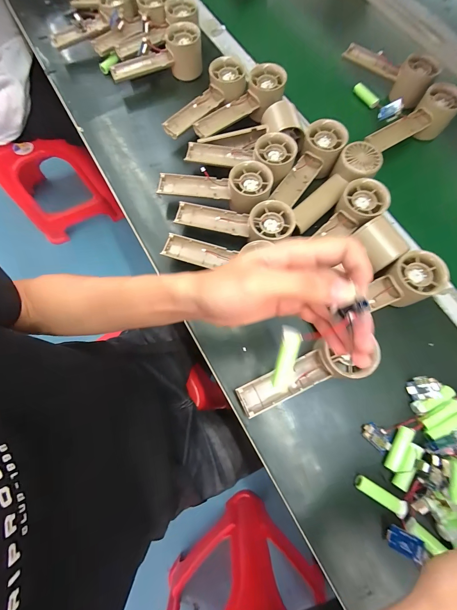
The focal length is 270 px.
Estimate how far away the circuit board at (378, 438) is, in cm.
30.2
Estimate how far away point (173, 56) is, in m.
0.435
